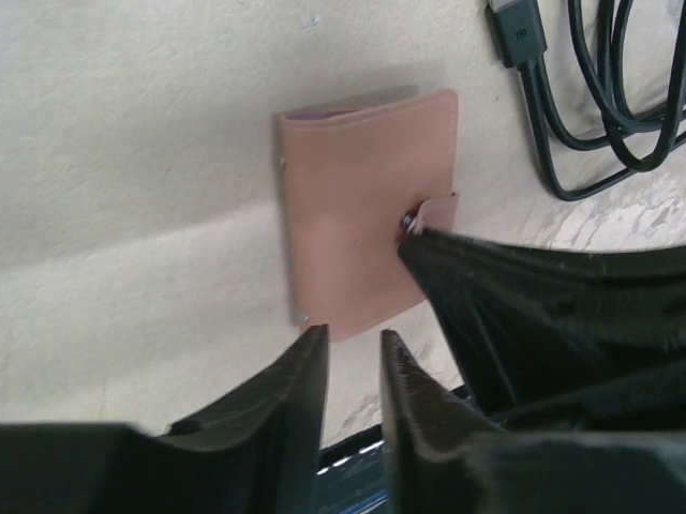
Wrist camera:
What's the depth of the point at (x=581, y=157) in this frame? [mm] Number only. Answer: 270
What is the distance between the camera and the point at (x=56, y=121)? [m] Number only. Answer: 0.143
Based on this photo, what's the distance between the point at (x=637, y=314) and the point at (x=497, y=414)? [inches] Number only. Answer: 2.9
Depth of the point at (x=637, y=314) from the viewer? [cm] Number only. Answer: 11.4
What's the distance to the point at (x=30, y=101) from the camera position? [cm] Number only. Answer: 13.8
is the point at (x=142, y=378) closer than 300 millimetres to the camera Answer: yes
